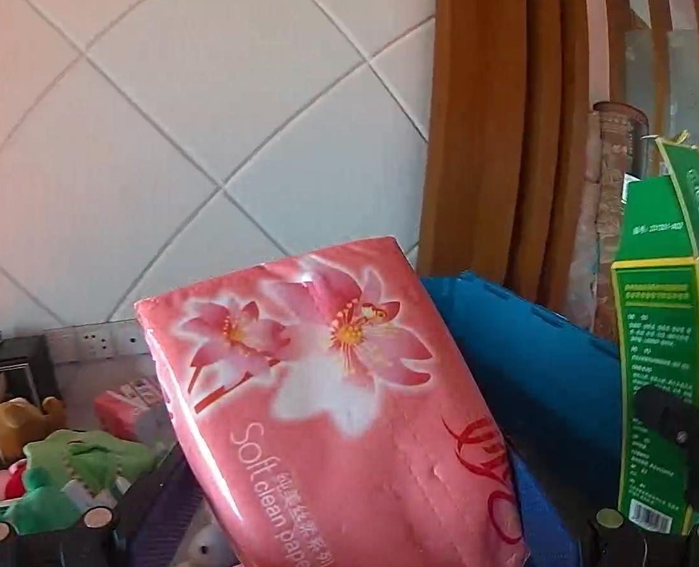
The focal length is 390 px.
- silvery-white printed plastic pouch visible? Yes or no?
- no
- Give a pixel on any wall tiles, and its distance along the optical axis in cm.
- (128,120), 60.4 cm
- Point to a pink tissue pack, then give the depth in cm.
- (345,460), 8.8 cm
